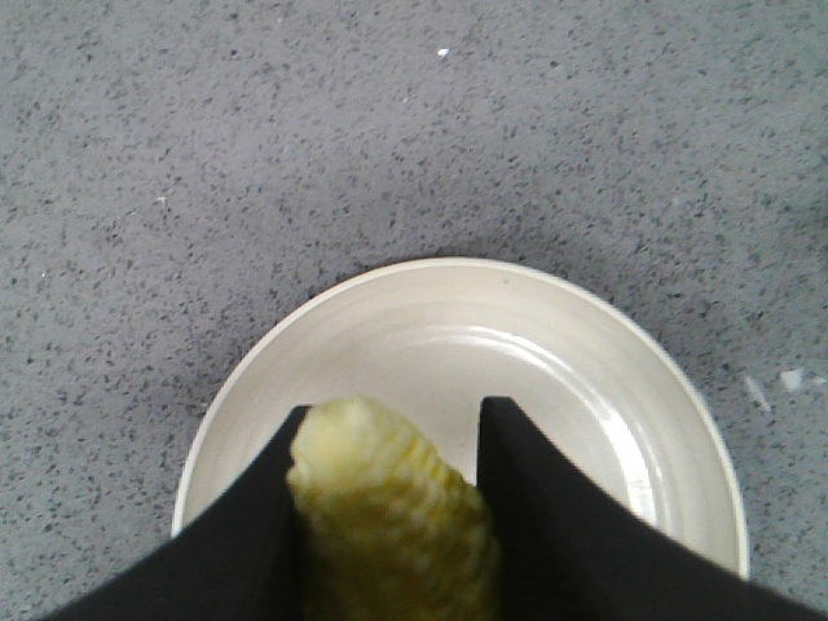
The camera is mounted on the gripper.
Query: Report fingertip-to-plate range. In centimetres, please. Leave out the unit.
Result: 13.9
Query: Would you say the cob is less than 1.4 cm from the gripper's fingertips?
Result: No
